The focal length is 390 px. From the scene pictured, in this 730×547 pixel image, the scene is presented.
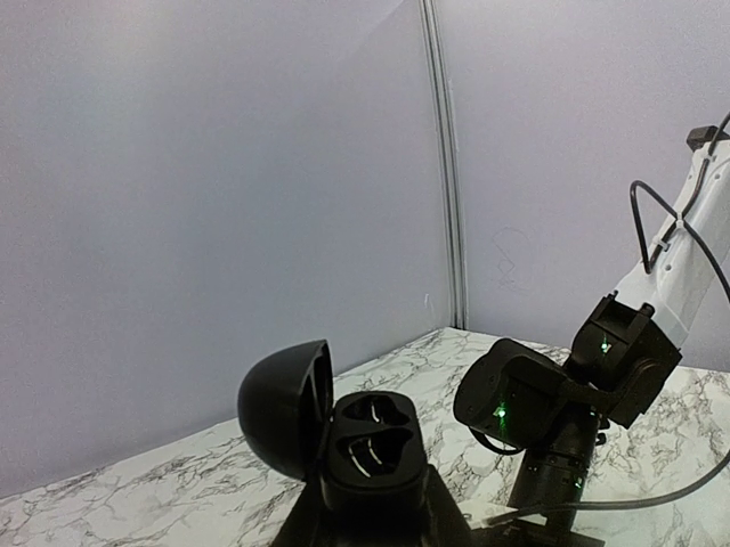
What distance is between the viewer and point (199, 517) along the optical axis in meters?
0.361

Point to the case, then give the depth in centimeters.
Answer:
[372,455], 7.5 centimeters

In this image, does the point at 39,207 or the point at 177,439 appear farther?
the point at 177,439

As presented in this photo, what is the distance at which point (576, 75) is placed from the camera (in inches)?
24.89

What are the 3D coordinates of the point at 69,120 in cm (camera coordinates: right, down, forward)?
(-43.8, -23.2, 40.4)

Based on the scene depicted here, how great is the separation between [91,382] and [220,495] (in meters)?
0.261

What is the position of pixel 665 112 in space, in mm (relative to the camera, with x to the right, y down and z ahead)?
(539, -310, 518)

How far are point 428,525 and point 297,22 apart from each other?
0.802 m

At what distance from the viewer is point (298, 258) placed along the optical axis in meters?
0.685

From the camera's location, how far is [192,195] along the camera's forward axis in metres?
0.548

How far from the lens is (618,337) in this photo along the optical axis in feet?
0.806

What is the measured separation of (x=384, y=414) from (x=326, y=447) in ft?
0.074

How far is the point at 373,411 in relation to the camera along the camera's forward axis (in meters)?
0.094

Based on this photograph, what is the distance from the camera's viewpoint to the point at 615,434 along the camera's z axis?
42.1cm

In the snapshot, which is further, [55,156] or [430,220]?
[430,220]

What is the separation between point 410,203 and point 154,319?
58.8 centimetres

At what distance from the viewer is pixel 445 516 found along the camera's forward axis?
2.63 inches
